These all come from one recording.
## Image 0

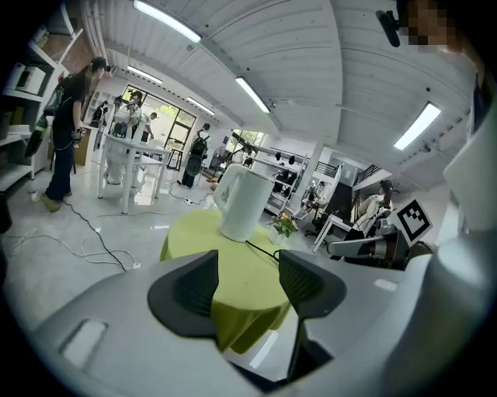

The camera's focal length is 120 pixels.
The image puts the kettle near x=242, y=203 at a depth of 15.0 in.
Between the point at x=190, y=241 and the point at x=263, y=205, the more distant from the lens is the point at x=263, y=205.
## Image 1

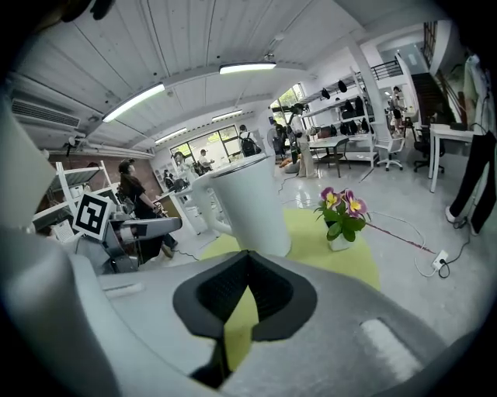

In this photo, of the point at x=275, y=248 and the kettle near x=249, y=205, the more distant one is the point at x=275, y=248.
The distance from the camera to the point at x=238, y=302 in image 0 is 7.5 in.
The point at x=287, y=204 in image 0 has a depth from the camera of 123.0 in.
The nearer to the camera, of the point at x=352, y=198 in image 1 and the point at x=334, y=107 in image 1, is the point at x=352, y=198 in image 1.
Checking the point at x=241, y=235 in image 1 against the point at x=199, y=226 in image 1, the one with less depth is the point at x=241, y=235 in image 1.
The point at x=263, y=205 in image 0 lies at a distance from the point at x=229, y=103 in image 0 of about 168.3 in.
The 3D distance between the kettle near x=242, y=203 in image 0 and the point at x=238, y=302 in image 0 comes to 10.7 in.
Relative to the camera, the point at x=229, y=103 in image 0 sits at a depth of 128.2 in.
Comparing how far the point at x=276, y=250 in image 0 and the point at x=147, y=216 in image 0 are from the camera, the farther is the point at x=147, y=216 in image 0.
